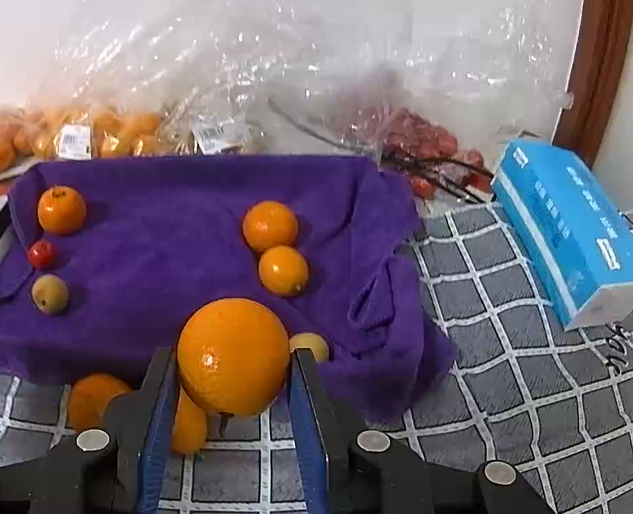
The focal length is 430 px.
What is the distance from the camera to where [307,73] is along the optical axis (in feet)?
1.094

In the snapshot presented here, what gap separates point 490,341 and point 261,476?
0.172 meters

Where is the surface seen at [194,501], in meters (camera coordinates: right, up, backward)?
(-0.059, -0.131, -0.194)

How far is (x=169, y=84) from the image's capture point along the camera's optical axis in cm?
39.5

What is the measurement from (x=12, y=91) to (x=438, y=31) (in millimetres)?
550

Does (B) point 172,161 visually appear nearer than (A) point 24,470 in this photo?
No

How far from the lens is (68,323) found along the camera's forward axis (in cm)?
26.0

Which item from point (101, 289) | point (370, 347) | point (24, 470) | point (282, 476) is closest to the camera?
point (24, 470)

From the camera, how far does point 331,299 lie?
29.3cm

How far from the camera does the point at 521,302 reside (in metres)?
0.287

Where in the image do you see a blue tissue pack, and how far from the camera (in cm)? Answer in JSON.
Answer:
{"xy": [572, 238], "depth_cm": 26.9}

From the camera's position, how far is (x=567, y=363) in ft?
0.851

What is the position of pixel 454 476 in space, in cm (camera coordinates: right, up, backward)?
(3.0, -4.3, -7.5)

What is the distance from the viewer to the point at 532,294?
0.291m

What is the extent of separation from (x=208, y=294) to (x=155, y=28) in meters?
0.286

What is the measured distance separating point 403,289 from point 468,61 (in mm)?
300

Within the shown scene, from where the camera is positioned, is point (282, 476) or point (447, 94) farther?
point (447, 94)

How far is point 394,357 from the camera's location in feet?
0.748
